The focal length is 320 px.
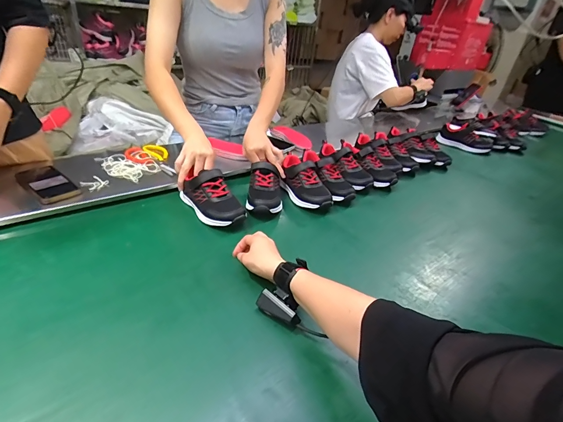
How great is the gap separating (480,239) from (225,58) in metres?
0.830

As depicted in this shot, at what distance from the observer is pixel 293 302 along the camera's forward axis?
47.9 centimetres

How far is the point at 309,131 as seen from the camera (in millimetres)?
1654

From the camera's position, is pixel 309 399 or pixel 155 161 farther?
pixel 155 161

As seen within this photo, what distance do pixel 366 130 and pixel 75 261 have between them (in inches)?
52.69

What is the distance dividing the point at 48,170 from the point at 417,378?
33.72 inches

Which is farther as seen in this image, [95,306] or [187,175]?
[187,175]

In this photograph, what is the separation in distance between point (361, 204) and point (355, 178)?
0.087m

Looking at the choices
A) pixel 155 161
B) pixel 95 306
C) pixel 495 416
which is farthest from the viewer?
pixel 155 161

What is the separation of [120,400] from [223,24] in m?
0.903

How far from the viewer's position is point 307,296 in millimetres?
436

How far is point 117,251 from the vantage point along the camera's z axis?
1.890 ft

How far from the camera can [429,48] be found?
66.97 inches

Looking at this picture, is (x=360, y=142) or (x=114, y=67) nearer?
(x=360, y=142)

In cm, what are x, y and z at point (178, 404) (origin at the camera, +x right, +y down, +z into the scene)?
(-12.1, 22.8, 37.3)

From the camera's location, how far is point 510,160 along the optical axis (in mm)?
1245

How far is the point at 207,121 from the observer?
3.381 ft

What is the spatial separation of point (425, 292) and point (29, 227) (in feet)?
2.467

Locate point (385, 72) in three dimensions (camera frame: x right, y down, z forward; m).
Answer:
(0.448, -0.599, 1.370)

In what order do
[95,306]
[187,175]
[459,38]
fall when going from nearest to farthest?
[95,306] < [187,175] < [459,38]

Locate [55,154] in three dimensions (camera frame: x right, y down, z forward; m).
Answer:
(-1.093, -0.275, 1.533)

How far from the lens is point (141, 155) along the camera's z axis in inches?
33.23

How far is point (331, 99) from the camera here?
1.636 m
